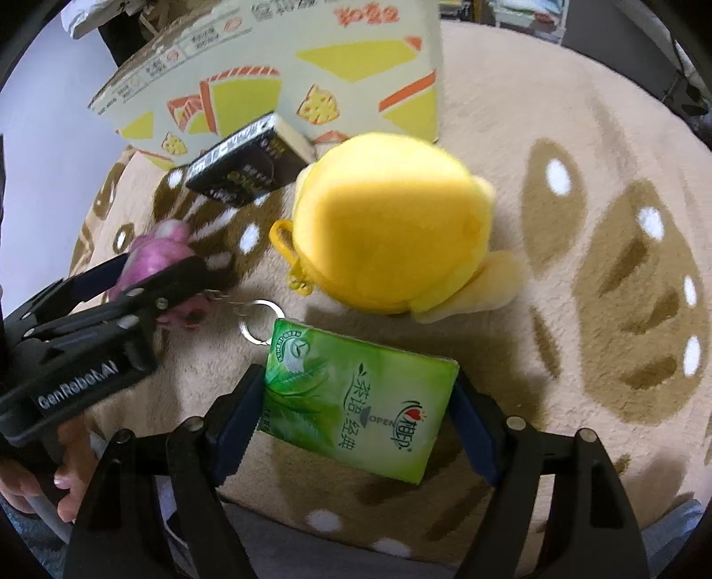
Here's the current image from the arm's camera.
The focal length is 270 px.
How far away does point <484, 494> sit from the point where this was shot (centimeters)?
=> Depth: 10.3 cm.
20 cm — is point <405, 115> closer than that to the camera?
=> Yep
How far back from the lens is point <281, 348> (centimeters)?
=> I'd say 10.4 cm.
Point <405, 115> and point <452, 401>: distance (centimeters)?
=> Estimated: 13.7 cm.
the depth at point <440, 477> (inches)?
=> The depth is 4.4 in.
